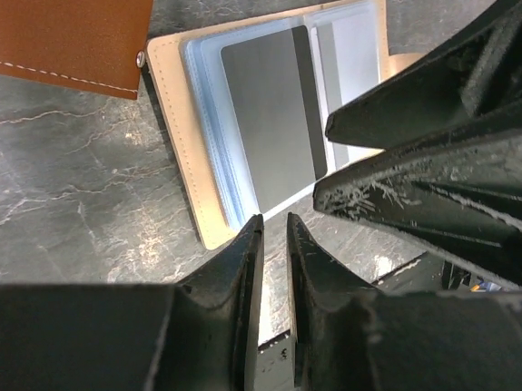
Q1. Give an estimate of the overall length of the grey credit card. (Unit: centimeters) Format: JSON
A1. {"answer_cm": 8.6}

Q2. Which is closer: the brown wallet, the grey credit card? Format: JSON
A2. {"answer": "brown wallet"}

